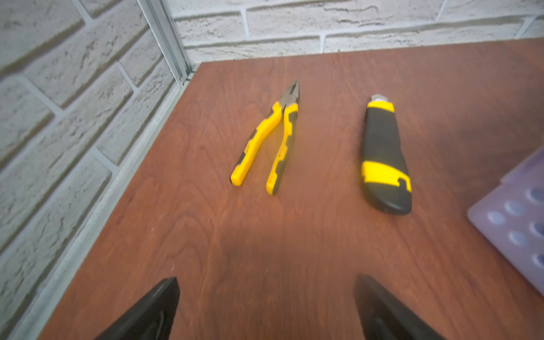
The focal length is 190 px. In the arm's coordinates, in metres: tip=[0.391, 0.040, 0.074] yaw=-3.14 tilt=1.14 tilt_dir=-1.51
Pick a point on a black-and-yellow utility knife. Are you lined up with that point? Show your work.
Black-and-yellow utility knife: pixel (382, 152)
Spot straight below the gripper: (279, 298)
Error right in the picture ≈ 0.105 m
Error up in the picture ≈ 0.108 m
Picture right, in the arm's axes = (cos(yaw), sin(yaw)) = (cos(-3.14), sin(-3.14)) = (-1.000, -0.002)
Picture up, in the arm's axes = (-sin(yaw), cos(yaw)) = (0.002, -1.000)
Move = error right × picture right + error up × picture up = 0.105 × (-1.000, -0.002) + 0.108 × (0.002, -1.000) = (-0.105, -0.108) m
New position = tip + move = (0.391, 0.040) + (-0.105, -0.108) = (0.286, -0.068) m
Distance to move = √((-0.105)² + (-0.108)²) = 0.151 m
Lined up (within 0.02 m)? 0.151 ≥ 0.02, so no
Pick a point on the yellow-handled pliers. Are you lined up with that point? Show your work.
Yellow-handled pliers: pixel (253, 146)
Spot straight below the gripper: (279, 298)
Error right in the picture ≈ -0.023 m
Error up in the picture ≈ 0.135 m
Picture right, in the arm's axes = (cos(yaw), sin(yaw)) = (cos(-3.14), sin(-3.14)) = (-1.000, -0.002)
Picture up, in the arm's axes = (-sin(yaw), cos(yaw)) = (0.002, -1.000)
Move = error right × picture right + error up × picture up = -0.023 × (-1.000, -0.002) + 0.135 × (0.002, -1.000) = (0.023, -0.135) m
New position = tip + move = (0.391, 0.040) + (0.023, -0.135) = (0.414, -0.095) m
Distance to move = √(0.023² + (-0.135)²) = 0.137 m
Lined up (within 0.02 m)? 0.137 ≥ 0.02, so no
